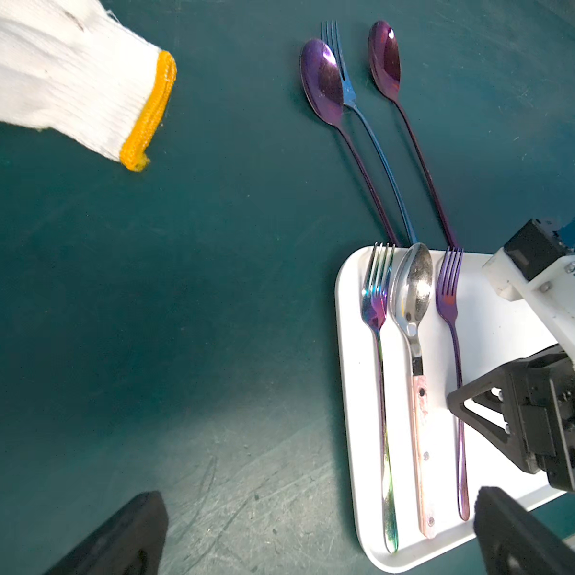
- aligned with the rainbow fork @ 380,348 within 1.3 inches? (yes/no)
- no
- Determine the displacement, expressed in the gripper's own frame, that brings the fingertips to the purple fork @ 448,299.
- Go 11.0 centimeters right, 3.9 centimeters down and 18.9 centimeters forward.
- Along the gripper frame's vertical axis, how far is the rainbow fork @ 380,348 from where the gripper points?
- Go 5.4 centimeters down.
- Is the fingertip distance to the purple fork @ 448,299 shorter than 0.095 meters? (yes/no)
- no
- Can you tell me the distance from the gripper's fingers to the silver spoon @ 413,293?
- Estimated at 17.6 centimeters.
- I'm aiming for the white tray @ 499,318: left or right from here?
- It's right for the white tray @ 499,318.
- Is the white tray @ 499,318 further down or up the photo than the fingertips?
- In the photo, the white tray @ 499,318 appears further up.
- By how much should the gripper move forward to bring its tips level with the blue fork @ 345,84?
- Around 25.0 centimeters forward.
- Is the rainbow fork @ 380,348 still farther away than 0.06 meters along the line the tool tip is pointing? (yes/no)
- yes
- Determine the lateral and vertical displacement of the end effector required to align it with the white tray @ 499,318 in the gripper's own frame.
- In the tool frame, pointing the fingers straight at the white tray @ 499,318 calls for a shift of 17.2 centimeters right and 6.9 centimeters down.
